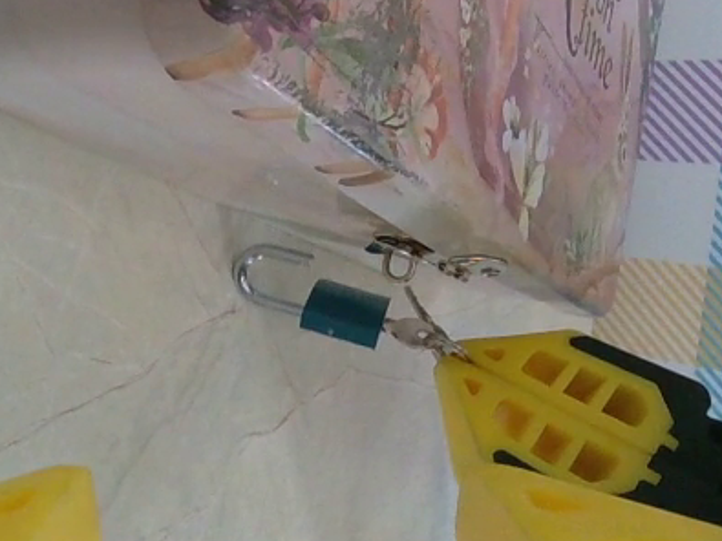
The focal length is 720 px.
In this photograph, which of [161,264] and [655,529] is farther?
[161,264]

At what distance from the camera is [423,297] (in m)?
0.344

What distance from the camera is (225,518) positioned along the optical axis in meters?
0.237

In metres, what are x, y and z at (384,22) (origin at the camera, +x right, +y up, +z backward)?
(0.004, 0.039, -0.113)

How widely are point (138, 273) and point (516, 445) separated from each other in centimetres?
11.3

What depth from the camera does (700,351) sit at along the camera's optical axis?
667 millimetres

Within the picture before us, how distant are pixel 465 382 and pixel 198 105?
0.144m

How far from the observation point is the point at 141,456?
0.199 m

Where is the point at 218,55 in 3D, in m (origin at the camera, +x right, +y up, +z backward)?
(-0.017, 0.026, -0.084)

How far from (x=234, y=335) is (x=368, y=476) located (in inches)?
4.91

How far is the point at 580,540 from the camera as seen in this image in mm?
74

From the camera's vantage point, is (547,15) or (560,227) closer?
(547,15)

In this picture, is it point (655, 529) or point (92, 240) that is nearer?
point (655, 529)

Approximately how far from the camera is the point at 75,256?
16.9 cm

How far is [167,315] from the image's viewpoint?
0.653 ft

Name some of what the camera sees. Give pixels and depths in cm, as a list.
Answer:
- padlock [346,311]: 22.5 cm
- key [428,333]: 23.1 cm

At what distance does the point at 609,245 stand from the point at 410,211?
0.147 meters

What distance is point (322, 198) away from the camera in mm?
152
